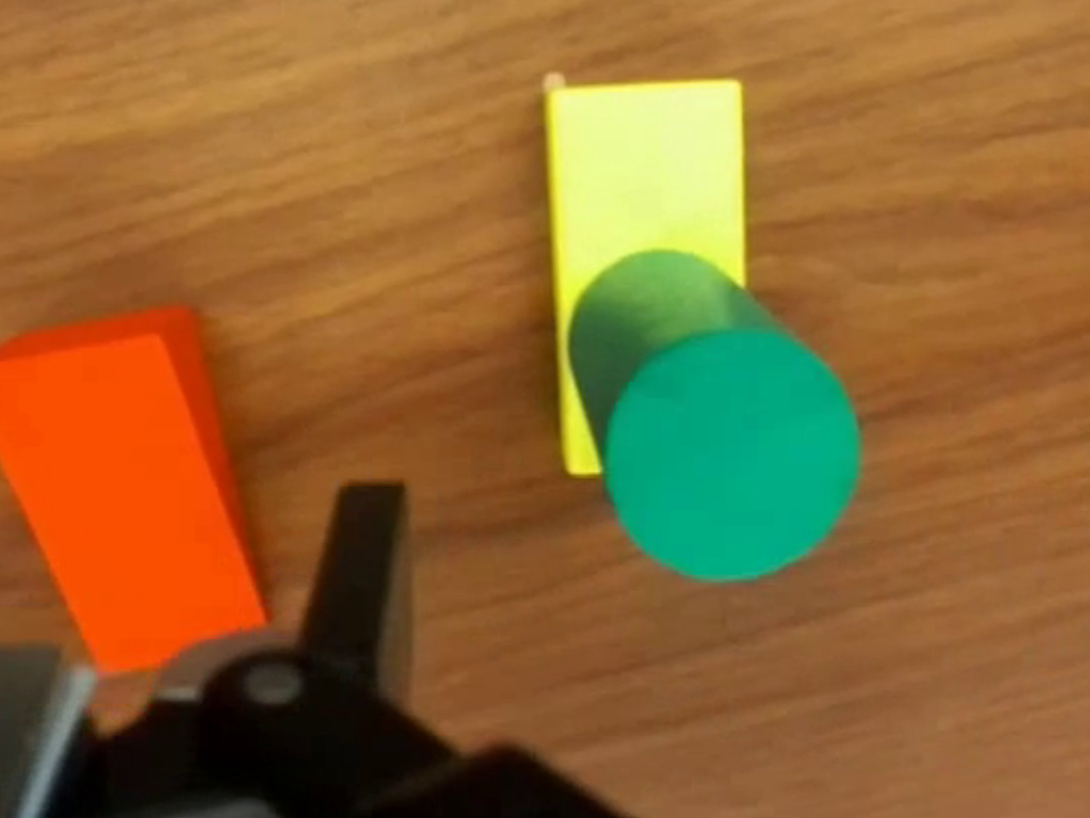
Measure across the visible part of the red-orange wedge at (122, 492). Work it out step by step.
Actual size ≈ 3.2 cm
Edges: (24, 518), (232, 464)
Apparent size = √((232 - 24)² + (518 - 464)²) = 215 px
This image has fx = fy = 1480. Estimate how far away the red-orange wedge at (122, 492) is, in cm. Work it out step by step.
Depth = focal length × actual size / apparent size = 1480 × 3.2 / 215 = 22.0 cm
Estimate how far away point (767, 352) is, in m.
0.17
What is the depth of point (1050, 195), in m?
0.24
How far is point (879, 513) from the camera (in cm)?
25.0
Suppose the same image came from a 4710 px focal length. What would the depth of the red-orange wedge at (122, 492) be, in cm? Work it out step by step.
Depth = focal length × actual size / apparent size = 4710 × 3.2 / 215 = 70.1 cm
